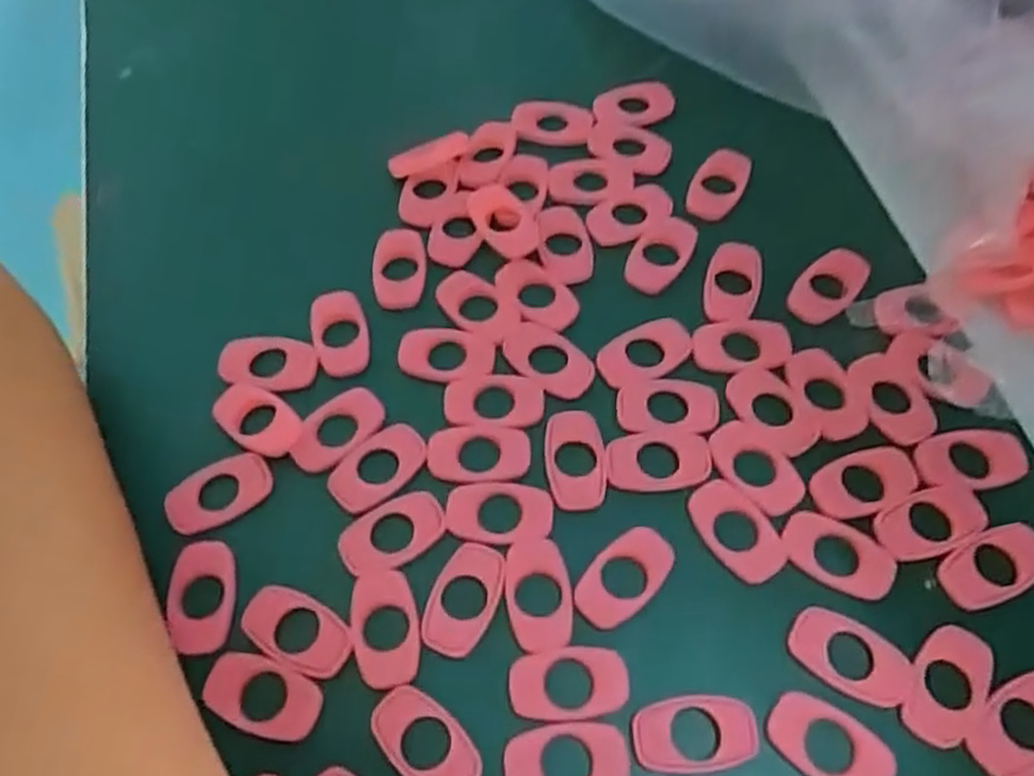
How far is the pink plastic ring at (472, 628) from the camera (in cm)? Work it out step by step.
Edge pixels: (490, 547), (437, 653)
Physical size ≈ 3.4 cm
Size in the image = √((490 - 437)² + (653 - 547)²) = 119 px
Focal length ≈ 820 px
Distance from the camera = focal length × physical size / size in the image = 820 × 3.4 / 119 = 23.4 cm
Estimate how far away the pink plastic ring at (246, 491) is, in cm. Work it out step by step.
Edge pixels: (166, 518), (270, 470)
Physical size ≈ 3.6 cm
Size in the image = √((270 - 166)² + (518 - 470)²) = 115 px
Distance from the camera = focal length × physical size / size in the image = 820 × 3.6 / 115 = 25.7 cm
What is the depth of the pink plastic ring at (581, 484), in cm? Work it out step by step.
Edge pixels: (572, 410), (577, 510)
Physical size ≈ 3.1 cm
Size in the image = √((577 - 572)² + (510 - 410)²) = 100 px
Distance from the camera = focal length × physical size / size in the image = 820 × 3.1 / 100 = 25.4 cm
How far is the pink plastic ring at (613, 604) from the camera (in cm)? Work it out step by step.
Edge pixels: (585, 618), (664, 539)
Physical size ≈ 3.2 cm
Size in the image = √((664 - 585)² + (618 - 539)²) = 112 px
Distance from the camera = focal length × physical size / size in the image = 820 × 3.2 / 112 = 23.4 cm
